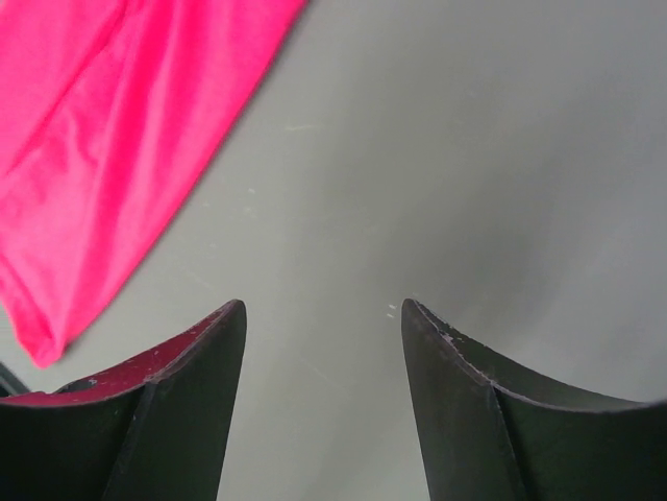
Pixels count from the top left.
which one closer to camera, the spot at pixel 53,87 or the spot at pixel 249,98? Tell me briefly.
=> Going with the spot at pixel 249,98.
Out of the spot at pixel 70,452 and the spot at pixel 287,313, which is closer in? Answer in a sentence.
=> The spot at pixel 70,452 is closer.
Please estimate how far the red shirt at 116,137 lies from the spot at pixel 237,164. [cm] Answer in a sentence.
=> It's about 9.1 cm.
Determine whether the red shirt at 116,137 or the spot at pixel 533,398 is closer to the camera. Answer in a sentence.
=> The spot at pixel 533,398 is closer.
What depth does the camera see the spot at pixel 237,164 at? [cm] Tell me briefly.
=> 25.2 cm.
